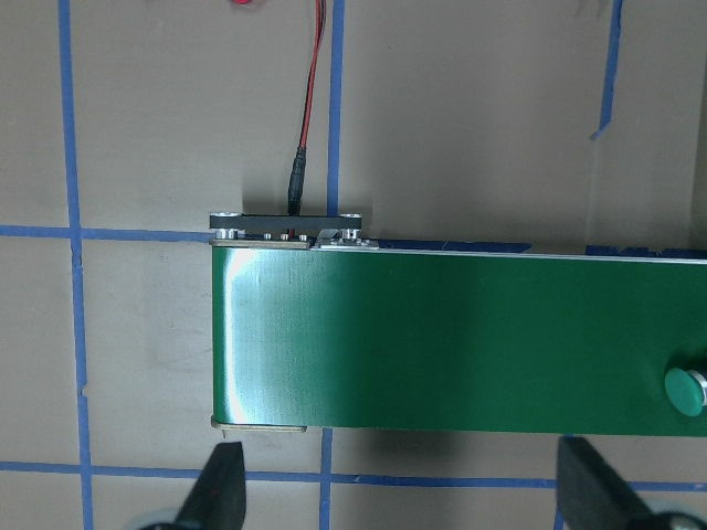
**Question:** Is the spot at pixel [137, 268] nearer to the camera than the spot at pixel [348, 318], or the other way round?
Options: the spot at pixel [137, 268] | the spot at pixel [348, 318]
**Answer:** the spot at pixel [348, 318]

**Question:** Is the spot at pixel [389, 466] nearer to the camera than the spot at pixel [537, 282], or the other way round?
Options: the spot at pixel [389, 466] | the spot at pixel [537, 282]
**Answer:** the spot at pixel [537, 282]

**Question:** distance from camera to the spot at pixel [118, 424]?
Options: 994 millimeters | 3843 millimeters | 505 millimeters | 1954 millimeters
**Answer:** 505 millimeters

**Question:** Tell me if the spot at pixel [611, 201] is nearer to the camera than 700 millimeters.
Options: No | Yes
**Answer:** Yes

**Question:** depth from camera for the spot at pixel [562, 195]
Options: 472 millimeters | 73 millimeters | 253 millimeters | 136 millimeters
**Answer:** 472 millimeters

